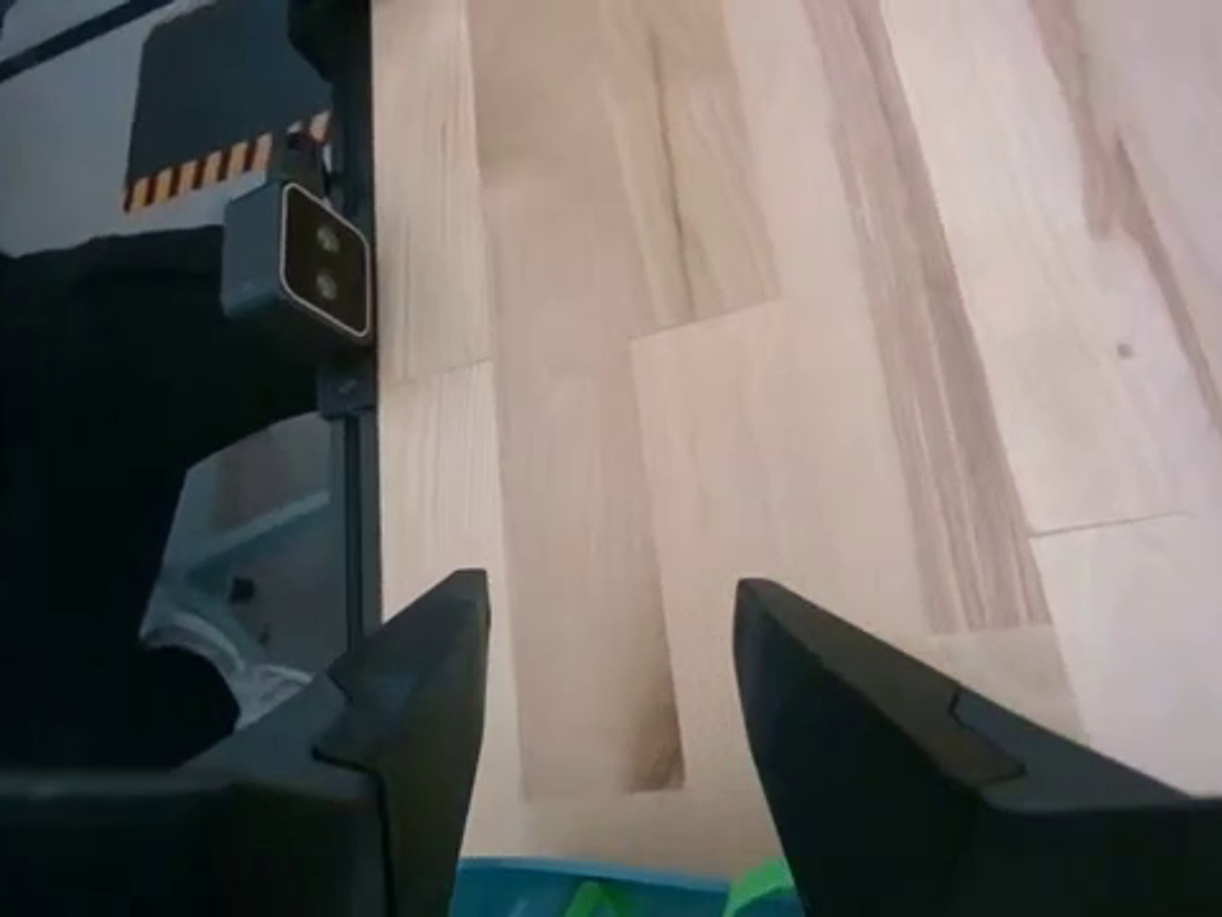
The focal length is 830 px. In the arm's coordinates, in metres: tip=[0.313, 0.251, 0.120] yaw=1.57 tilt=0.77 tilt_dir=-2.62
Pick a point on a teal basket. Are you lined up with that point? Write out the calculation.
Teal basket: pixel (518, 877)
Where the gripper would land if lowered vertically: (784, 654)
Offset right in the picture ≈ -0.056 m
Offset up in the picture ≈ -0.051 m
Picture right, in the arm's axes = (cos(yaw), sin(yaw)) = (cos(1.57), sin(1.57)) = (0.001, 1.000)
Picture up, in the arm's axes = (-sin(yaw), cos(yaw)) = (-1.000, 0.001)
Move = offset right × picture right + offset up × picture up = -0.056 × (0.001, 1.000) + (-0.051) × (-1.000, 0.001) = (0.051, -0.056) m
New position = tip + move = (0.313, 0.251) + (0.051, -0.056) = (0.364, 0.195) m
Length of the move = √(0.051² + (-0.056)²) = 0.076 m
Lined up (within 0.02 m)? 0.076 ≥ 0.02, so no
